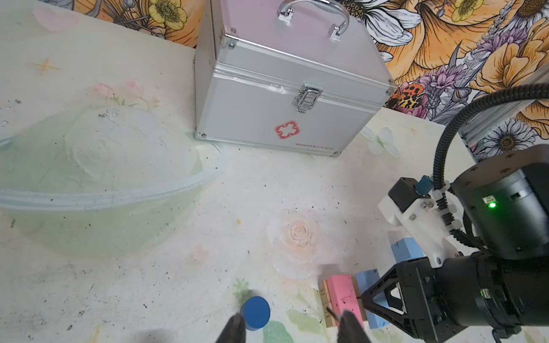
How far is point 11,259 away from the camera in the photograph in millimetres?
268

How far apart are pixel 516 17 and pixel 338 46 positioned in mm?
451

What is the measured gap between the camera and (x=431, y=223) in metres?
0.289

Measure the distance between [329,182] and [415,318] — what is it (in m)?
0.247

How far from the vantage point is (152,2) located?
465mm

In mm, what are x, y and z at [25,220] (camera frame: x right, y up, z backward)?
(-235, -44, -288)

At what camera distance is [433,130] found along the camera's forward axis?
28.01 inches

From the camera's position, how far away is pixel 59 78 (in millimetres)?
382

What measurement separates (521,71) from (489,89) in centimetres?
7.3

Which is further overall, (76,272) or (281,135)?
(281,135)

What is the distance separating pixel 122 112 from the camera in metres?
0.390

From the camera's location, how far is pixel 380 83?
0.378 m

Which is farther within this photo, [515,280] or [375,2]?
[375,2]

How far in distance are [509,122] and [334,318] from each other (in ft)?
2.473

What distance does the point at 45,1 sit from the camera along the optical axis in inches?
17.89

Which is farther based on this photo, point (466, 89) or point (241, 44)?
point (466, 89)

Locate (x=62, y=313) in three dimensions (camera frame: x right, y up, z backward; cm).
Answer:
(-18.3, -11.5, -26.1)

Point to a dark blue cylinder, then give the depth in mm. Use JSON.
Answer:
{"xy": [255, 311], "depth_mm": 305}
